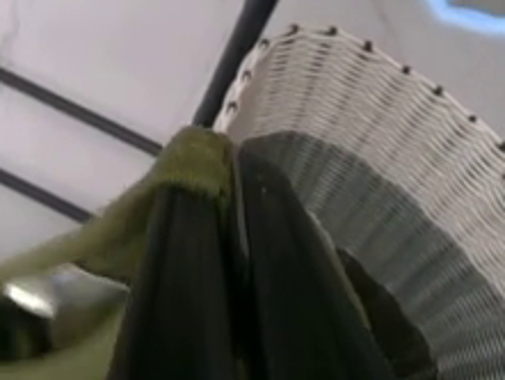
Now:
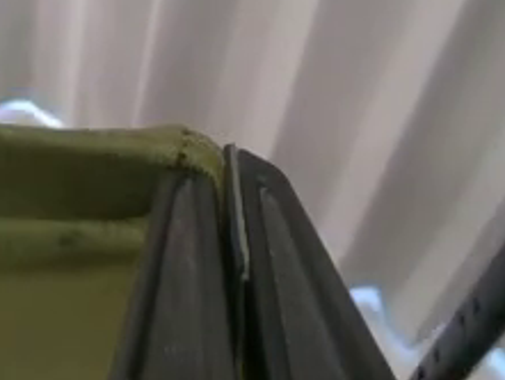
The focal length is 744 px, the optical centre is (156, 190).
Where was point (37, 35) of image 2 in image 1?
out of view
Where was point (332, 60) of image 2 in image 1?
out of view
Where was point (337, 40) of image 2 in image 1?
out of view
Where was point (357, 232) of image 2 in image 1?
out of view
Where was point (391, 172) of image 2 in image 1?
out of view
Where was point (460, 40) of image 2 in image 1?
out of view
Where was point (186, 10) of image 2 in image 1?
out of view
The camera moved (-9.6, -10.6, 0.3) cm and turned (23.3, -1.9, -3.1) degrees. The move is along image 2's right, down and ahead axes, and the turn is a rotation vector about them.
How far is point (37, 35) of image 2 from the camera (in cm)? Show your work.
Same point in image 1: out of view, so can't triangulate
Depth by eye ~ 148.9 cm
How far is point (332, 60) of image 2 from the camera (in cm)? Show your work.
Same point in image 1: out of view, so can't triangulate
Depth by eye ~ 116.1 cm
